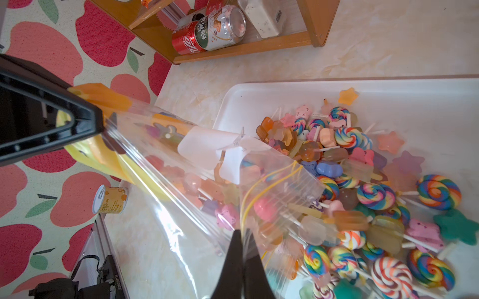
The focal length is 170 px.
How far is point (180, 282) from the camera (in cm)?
29.6
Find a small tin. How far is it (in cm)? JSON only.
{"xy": [110, 199], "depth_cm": 47.8}
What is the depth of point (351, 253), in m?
0.14
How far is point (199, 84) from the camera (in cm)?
45.4
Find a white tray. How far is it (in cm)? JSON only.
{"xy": [414, 104], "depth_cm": 17.7}
